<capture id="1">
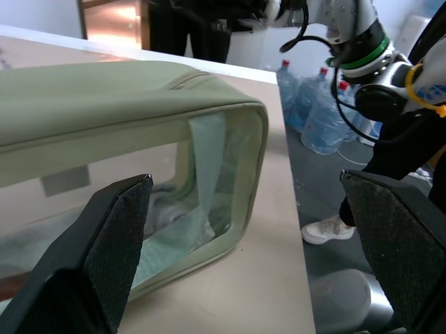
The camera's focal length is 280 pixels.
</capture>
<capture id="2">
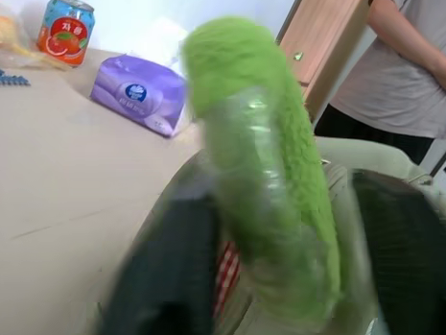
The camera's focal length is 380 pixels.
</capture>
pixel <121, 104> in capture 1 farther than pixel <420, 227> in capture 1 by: 7.0 cm
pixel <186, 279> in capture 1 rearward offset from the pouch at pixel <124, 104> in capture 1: 9.6 cm
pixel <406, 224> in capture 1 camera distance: 6.8 cm
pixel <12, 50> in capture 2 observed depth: 47.5 cm
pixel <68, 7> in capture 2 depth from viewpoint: 52.3 cm
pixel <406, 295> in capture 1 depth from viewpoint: 6.7 cm
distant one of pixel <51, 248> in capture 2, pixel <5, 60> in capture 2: pixel <5, 60> in capture 2
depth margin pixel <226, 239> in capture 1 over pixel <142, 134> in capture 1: 10.6 cm
